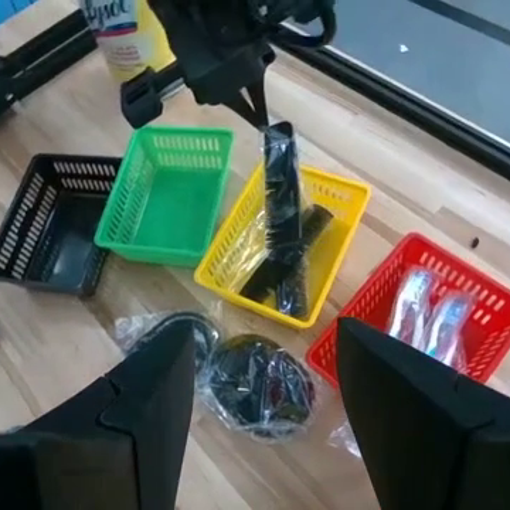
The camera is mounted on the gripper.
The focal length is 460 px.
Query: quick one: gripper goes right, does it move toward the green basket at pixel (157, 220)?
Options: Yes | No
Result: No
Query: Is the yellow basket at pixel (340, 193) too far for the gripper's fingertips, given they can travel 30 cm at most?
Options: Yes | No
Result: Yes
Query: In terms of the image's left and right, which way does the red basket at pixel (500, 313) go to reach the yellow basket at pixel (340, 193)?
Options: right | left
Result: left
